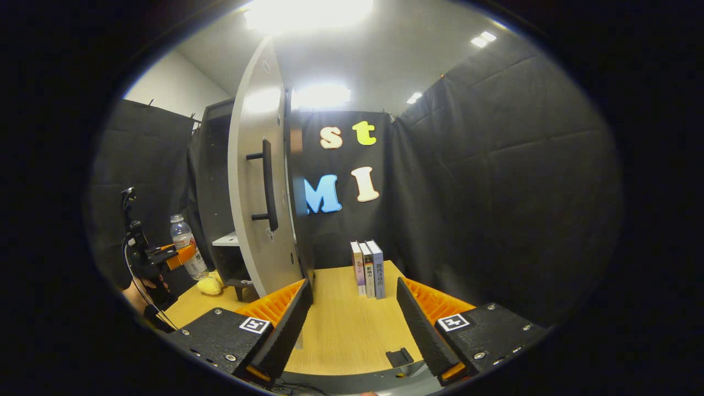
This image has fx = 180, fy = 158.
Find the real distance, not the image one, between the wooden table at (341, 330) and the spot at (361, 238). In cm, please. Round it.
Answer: 79 cm
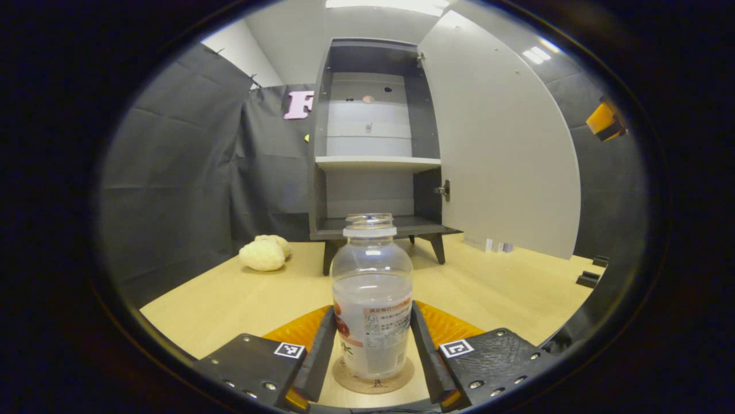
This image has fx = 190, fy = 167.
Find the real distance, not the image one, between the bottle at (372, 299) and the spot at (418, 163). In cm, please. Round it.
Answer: 46 cm
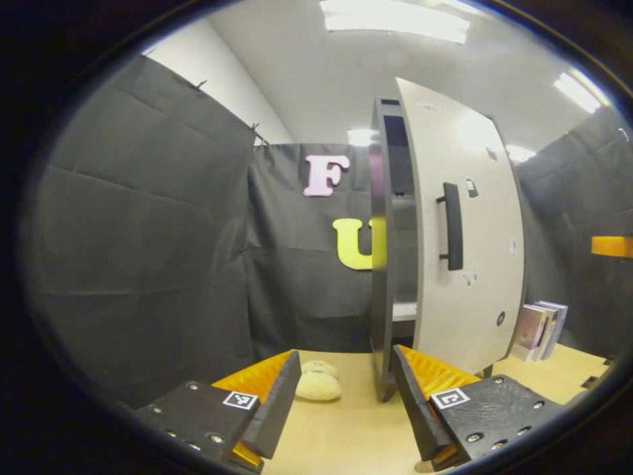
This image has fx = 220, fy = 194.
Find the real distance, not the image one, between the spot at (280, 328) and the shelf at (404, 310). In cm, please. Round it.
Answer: 82 cm
